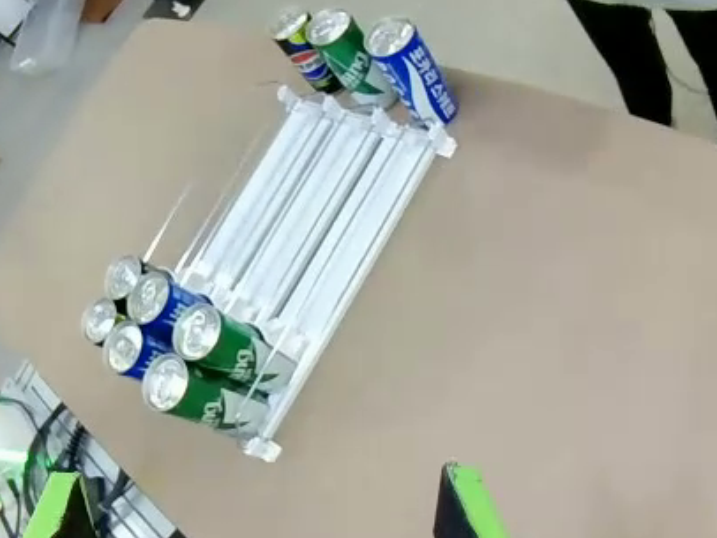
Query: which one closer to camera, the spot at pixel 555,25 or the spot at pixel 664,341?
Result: spot at pixel 664,341
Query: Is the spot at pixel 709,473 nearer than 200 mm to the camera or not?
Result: nope
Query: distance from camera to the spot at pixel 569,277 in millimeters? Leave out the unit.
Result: 560
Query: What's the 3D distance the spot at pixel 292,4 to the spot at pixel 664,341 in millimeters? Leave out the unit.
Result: 2203
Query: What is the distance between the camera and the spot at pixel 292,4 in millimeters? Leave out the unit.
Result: 2347
